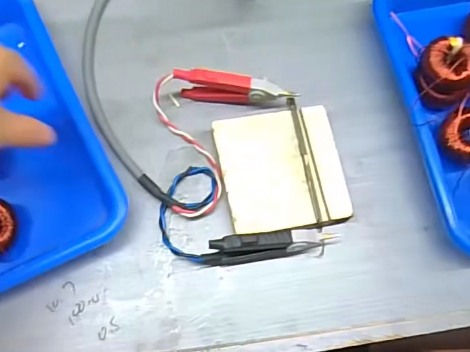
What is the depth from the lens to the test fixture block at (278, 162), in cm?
35.4
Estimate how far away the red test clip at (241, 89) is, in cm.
36.3
